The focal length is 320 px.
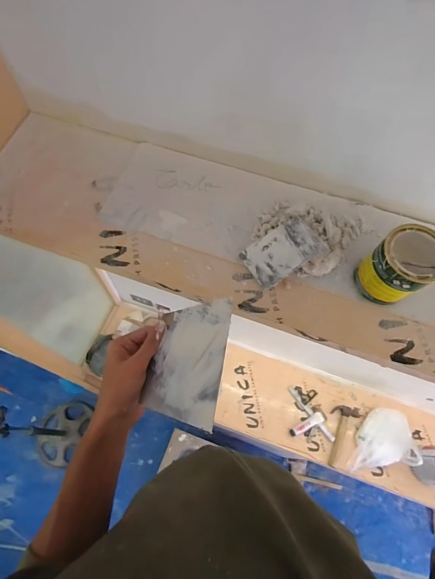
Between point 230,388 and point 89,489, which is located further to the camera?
point 230,388

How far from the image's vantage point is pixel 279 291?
0.634 metres

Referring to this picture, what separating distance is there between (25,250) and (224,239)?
105.5 cm

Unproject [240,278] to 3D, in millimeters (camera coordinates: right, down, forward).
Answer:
(47, -23, 643)

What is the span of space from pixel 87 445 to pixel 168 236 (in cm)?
43.2

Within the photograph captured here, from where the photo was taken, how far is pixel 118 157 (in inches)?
29.62

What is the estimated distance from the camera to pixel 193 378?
342 mm

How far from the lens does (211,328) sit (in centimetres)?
36.2

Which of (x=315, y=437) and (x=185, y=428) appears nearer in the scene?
(x=315, y=437)

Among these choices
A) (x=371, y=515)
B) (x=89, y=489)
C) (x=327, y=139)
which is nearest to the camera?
(x=89, y=489)

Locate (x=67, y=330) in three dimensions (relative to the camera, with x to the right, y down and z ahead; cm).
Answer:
(-81.4, 22.2, 171.8)

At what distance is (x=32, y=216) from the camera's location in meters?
0.701

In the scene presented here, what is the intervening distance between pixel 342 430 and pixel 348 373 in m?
0.284

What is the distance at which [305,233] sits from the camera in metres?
0.603

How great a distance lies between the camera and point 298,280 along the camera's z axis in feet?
2.097

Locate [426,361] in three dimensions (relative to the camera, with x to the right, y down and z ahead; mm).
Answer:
(389, 134, 592)

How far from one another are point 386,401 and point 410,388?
0.126 m

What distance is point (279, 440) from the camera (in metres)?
1.517

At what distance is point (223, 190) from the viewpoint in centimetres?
72.0

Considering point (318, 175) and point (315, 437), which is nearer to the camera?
point (318, 175)

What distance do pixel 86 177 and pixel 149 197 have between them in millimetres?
165

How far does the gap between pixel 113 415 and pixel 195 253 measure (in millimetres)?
383

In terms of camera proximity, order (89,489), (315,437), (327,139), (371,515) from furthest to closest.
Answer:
(371,515) → (315,437) → (327,139) → (89,489)
